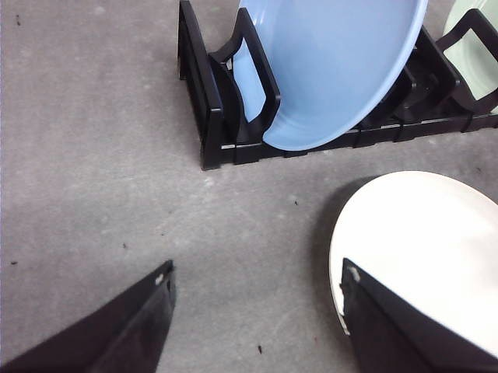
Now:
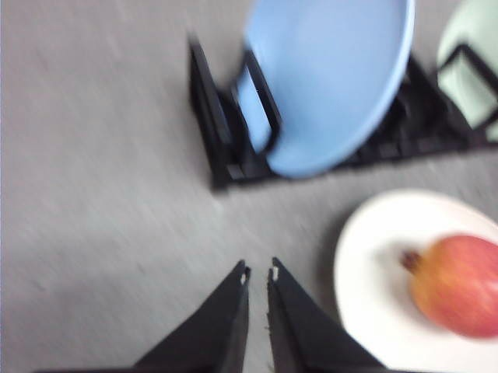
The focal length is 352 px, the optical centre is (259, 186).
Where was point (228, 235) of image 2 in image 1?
[217, 210]
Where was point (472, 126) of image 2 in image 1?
[478, 100]
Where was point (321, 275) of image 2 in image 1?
[314, 253]
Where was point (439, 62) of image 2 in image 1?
[445, 29]
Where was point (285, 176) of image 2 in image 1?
[280, 149]
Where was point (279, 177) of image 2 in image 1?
[274, 150]
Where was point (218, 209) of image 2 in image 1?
[207, 183]
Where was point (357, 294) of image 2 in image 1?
hidden
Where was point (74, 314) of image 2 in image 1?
[51, 291]
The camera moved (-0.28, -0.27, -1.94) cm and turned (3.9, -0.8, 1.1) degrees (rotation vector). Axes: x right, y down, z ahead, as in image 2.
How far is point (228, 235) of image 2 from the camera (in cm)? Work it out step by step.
In image 1: (217, 210)
Lens distortion: small
With the camera's turn undone = (217, 210) rotated by (-3.9, 0.8, -1.1) degrees = (222, 235)
Shift in x = 222 - 228 = -6 px, too small to triangulate
Depth by eye ≈ 31.7 cm
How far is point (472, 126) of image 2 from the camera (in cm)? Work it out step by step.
In image 1: (478, 100)
Lens distortion: small
With the camera's turn undone = (478, 100) rotated by (-3.9, 0.8, -1.1) degrees = (480, 120)
Shift in x = 480 - 472 = 8 px, too small to triangulate
Depth by eye ≈ 41.8 cm
